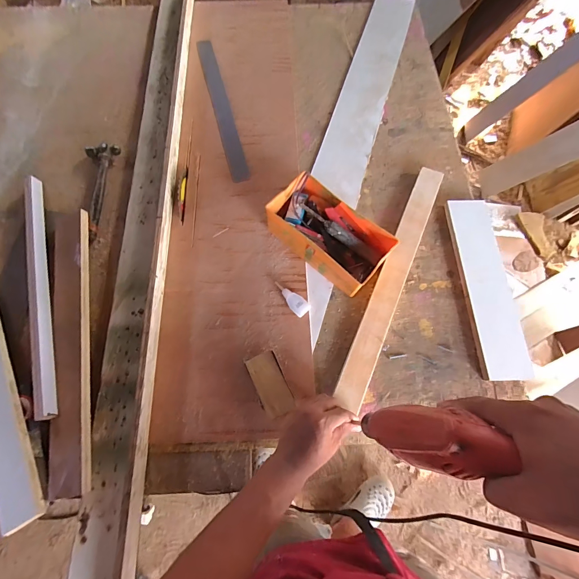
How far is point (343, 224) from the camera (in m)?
0.618
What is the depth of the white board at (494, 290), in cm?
64.6
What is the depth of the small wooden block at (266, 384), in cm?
58.1
